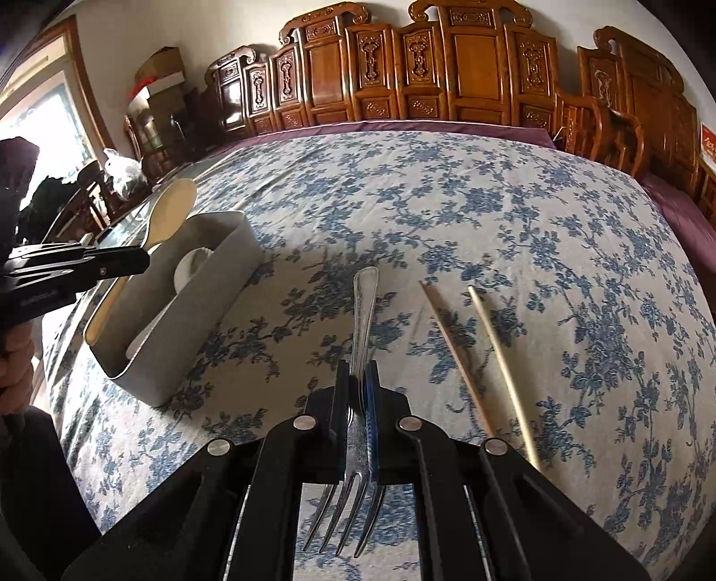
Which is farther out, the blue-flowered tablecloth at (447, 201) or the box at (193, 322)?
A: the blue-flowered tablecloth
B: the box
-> A
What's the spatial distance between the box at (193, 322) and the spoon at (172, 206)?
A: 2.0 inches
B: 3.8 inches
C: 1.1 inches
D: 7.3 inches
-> B
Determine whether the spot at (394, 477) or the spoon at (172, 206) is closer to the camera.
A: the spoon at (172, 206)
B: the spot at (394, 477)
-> B
